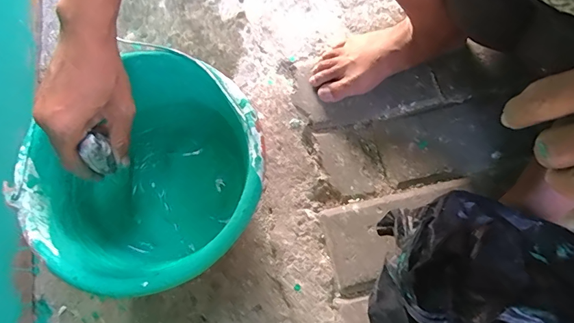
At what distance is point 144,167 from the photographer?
489 millimetres

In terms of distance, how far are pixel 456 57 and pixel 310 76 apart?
8.29 inches

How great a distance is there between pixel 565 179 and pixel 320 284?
1.129ft

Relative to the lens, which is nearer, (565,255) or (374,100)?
(565,255)

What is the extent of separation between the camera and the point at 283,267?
0.487 meters

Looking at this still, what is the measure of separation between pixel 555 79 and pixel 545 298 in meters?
0.261

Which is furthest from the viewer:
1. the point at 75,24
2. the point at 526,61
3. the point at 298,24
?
the point at 298,24

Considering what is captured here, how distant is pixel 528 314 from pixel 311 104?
0.335 meters

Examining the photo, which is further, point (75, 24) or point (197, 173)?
point (197, 173)

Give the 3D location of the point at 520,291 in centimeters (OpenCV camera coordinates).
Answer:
(20.7, 11.5, 35.1)

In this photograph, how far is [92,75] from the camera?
326 mm

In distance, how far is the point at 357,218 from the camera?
0.489 meters

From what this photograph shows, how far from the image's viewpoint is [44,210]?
404 mm

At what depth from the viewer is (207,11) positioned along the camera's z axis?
61.0 cm

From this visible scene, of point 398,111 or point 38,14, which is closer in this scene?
point 398,111

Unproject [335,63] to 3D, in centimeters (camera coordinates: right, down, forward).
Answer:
(6.6, -13.2, 53.0)

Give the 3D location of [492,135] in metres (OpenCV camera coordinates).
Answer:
(0.274, -0.035, 0.523)

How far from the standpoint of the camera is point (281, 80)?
555 mm

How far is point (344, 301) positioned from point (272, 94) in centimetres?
28.5

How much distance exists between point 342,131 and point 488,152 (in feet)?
0.629

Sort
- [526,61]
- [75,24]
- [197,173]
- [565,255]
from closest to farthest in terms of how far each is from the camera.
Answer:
1. [75,24]
2. [565,255]
3. [526,61]
4. [197,173]

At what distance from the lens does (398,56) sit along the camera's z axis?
1.663ft

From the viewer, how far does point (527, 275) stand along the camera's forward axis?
0.361 meters
